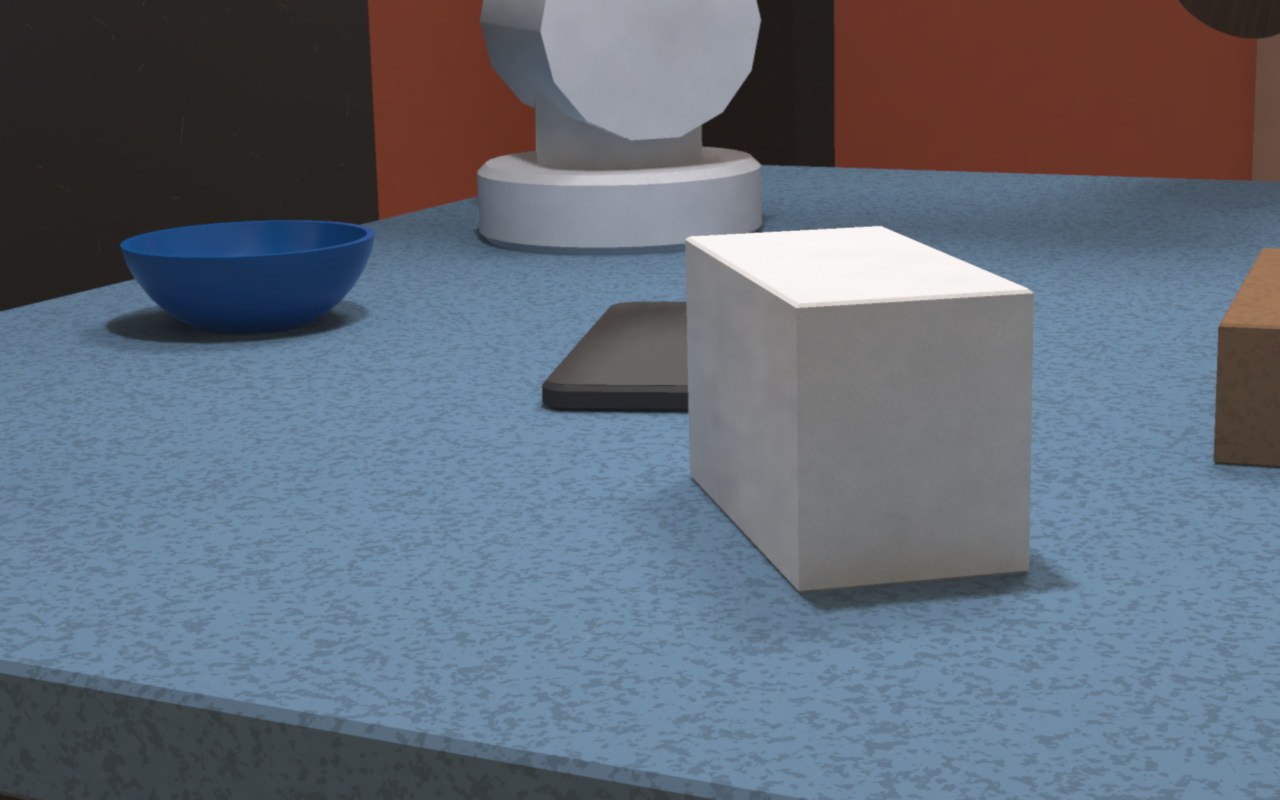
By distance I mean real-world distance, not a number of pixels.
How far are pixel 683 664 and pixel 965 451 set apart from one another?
0.281 ft

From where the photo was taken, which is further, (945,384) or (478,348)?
(478,348)

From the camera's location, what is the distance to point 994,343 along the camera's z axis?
0.460m

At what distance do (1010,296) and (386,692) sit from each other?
158 mm

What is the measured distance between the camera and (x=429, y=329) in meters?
0.774

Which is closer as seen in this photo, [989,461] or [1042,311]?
[989,461]

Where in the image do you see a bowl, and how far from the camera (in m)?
(250, 279), 0.746 m

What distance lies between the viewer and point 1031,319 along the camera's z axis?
0.460 meters

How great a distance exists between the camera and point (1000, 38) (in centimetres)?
396.0

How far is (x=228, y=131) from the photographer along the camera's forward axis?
1.252 m

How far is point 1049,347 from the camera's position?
0.716 metres

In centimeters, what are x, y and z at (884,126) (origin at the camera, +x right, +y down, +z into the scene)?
(44.0, -49.2, 384.5)

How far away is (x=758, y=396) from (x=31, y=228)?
0.720 metres

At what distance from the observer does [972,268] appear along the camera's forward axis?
0.488 m

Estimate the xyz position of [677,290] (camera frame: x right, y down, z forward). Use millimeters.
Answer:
(15, -43, 842)

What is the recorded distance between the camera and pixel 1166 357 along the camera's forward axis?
69.5 cm

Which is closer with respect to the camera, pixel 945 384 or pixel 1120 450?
pixel 945 384
